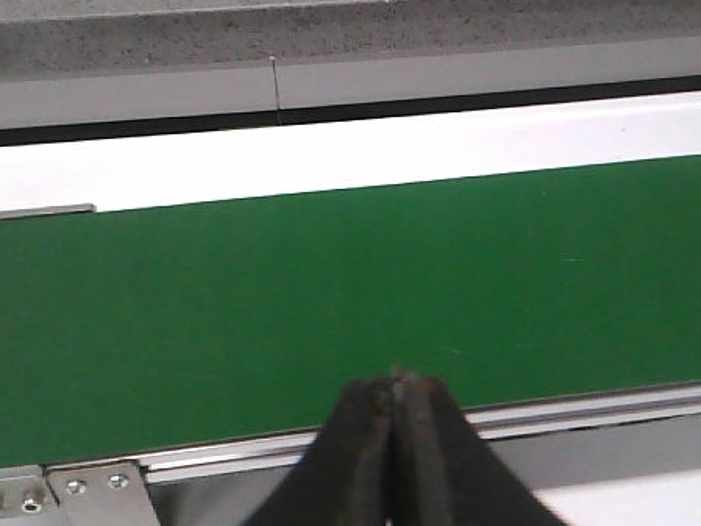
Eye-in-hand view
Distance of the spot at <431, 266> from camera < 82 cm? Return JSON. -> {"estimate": true}
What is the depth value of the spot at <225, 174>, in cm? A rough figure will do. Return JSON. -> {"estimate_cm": 54}
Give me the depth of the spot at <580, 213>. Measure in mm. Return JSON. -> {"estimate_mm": 394}
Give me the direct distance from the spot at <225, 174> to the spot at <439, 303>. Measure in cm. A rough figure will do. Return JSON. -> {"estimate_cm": 24}
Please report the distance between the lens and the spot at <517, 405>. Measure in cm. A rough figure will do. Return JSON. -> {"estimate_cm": 31}
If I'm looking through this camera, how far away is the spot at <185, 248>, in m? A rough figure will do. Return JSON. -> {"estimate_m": 0.39}
